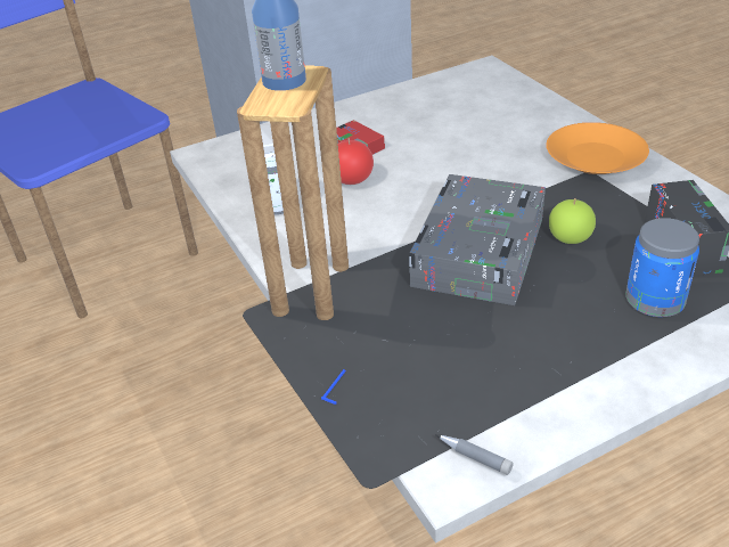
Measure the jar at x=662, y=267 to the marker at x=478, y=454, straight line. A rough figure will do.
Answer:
approx 352mm
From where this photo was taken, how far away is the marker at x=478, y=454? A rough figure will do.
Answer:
The camera is 914mm from the marker at x=478, y=454.
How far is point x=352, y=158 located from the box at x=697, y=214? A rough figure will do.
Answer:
It's about 545mm.
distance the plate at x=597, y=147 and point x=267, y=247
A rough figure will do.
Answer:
It's about 687mm.
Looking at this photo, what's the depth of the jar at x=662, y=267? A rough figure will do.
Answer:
Approximately 1034mm.
